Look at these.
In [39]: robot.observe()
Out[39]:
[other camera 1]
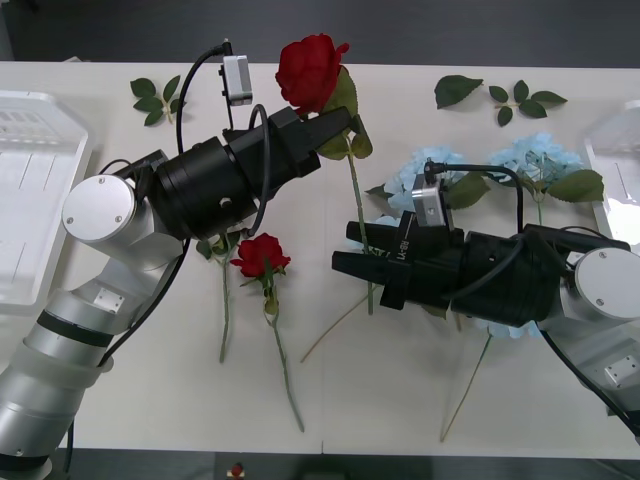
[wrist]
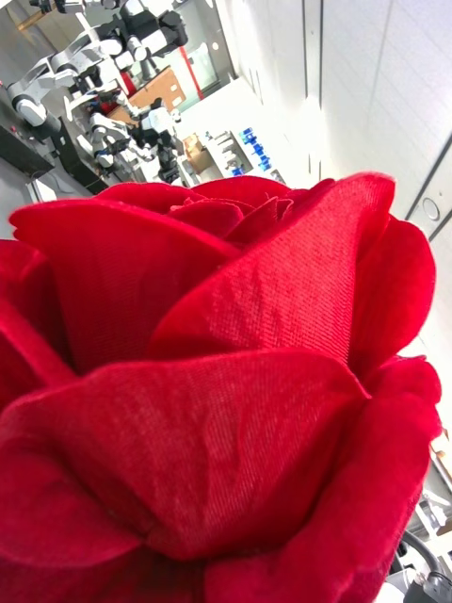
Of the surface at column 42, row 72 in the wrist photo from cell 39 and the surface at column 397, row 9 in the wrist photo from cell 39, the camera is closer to the surface at column 42, row 72 in the wrist photo from cell 39.
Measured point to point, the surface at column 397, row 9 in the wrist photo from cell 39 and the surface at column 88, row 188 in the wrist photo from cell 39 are 3.00 meters apart.
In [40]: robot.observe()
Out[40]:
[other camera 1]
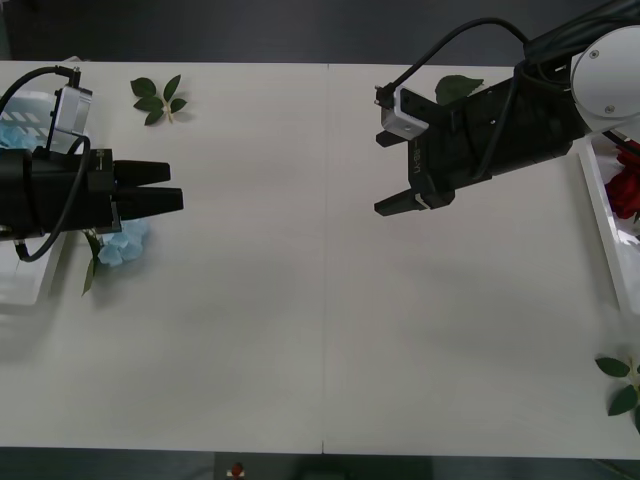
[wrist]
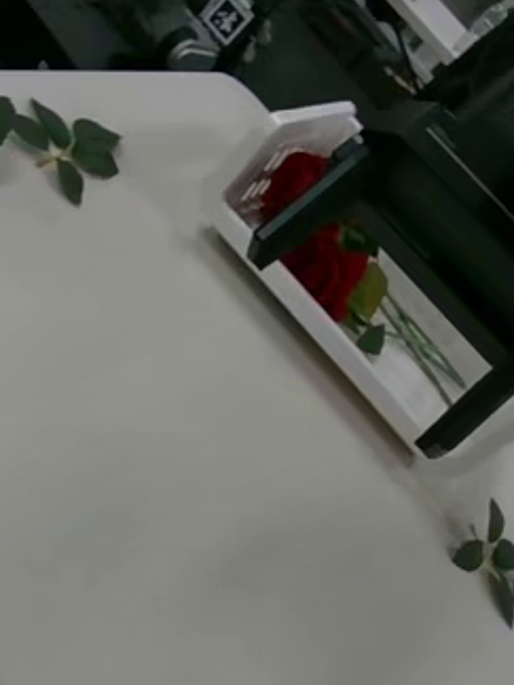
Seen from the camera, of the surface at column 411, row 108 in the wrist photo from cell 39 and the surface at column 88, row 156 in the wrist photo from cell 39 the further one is the surface at column 88, row 156 in the wrist photo from cell 39.
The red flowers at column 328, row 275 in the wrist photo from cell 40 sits 0.79 meters from the camera.
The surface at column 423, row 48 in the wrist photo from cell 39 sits 2.61 meters from the camera.
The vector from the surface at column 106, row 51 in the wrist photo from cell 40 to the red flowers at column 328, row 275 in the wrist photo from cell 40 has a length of 1.90 meters.
